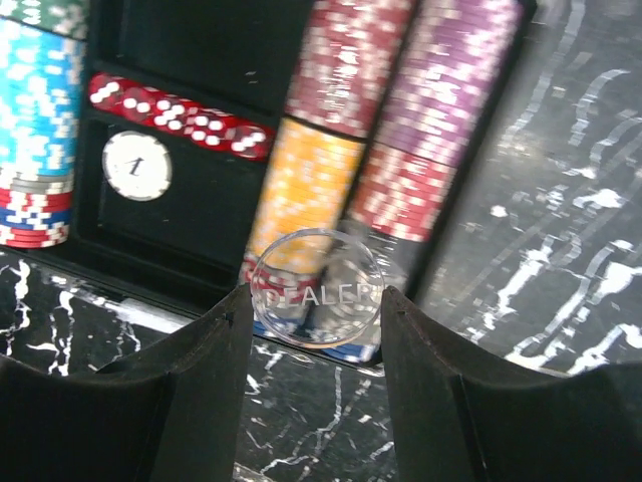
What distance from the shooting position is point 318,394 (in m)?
0.273

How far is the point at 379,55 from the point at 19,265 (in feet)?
0.885

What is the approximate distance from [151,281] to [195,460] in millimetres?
169

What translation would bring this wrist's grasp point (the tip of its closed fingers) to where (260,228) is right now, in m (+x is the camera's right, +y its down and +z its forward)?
(-0.029, -0.028, 0.045)

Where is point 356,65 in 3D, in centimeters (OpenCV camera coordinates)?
(1.5, -7.4, 16.2)

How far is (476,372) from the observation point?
0.072m

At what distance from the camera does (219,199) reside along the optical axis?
0.742ft

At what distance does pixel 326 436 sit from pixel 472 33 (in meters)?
0.263

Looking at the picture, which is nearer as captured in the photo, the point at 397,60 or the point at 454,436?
the point at 454,436

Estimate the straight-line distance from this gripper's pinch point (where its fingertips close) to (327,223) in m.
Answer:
0.053

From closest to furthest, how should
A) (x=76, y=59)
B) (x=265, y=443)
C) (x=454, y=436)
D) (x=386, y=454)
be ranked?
(x=454, y=436) < (x=386, y=454) < (x=76, y=59) < (x=265, y=443)

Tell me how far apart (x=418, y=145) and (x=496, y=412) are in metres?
0.140

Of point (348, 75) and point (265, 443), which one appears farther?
point (265, 443)

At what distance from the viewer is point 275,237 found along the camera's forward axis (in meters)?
0.189

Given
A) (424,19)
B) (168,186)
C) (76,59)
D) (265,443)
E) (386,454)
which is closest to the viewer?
(386,454)

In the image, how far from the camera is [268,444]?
0.958 ft

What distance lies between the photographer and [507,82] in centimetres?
16.8

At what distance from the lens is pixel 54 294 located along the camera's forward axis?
0.271 meters

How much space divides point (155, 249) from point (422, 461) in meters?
0.211

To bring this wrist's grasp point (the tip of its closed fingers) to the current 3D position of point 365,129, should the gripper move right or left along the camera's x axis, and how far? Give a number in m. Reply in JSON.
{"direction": "right", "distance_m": 0.022}

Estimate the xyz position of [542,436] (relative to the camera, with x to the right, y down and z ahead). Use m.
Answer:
(0.020, 0.018, 0.036)

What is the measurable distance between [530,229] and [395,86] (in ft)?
0.382

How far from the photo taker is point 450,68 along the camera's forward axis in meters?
0.157

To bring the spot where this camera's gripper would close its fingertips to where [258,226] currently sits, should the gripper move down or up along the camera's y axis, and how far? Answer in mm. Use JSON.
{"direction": "up", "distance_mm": 29}

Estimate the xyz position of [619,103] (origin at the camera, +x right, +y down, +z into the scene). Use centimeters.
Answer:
(15.1, -7.1, 19.7)

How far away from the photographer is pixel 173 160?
22.2cm

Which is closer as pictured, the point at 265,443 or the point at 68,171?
the point at 68,171
